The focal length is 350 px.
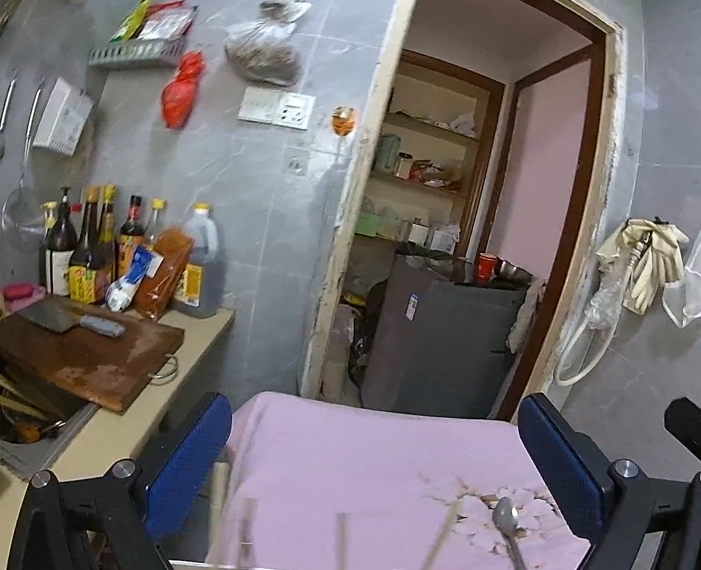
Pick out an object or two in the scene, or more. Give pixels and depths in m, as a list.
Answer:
- open doorway (465, 220): 2.027 m
- counter (186, 365): 0.546 m
- wooden cutting board (83, 355): 0.424 m
- pink table (358, 456): 0.442 m
- metal spoon (514, 551): 0.290 m
- grey cabinet (437, 343): 1.300 m

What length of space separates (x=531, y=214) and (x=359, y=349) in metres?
1.153

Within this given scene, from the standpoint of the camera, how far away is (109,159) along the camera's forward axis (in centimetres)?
72.0

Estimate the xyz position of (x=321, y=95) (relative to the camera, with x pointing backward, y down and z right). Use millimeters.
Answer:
(-727, -446, -74)

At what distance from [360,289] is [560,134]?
1418 millimetres

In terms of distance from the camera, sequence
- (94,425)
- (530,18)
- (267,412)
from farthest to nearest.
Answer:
(530,18), (267,412), (94,425)

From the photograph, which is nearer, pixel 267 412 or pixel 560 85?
pixel 267 412

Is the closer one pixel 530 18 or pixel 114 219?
pixel 114 219

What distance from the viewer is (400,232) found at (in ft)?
6.879

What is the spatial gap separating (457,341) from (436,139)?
55.42 inches

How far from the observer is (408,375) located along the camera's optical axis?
1.330 meters

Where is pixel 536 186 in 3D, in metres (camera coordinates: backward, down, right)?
(-1.447, -0.487, 0.890)

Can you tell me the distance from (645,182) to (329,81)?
0.965 m

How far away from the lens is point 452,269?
154.2cm

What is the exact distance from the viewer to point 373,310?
6.042ft

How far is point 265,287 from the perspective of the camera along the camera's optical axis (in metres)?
0.834

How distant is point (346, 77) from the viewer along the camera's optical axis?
2.361 feet

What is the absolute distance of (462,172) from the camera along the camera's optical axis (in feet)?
6.839
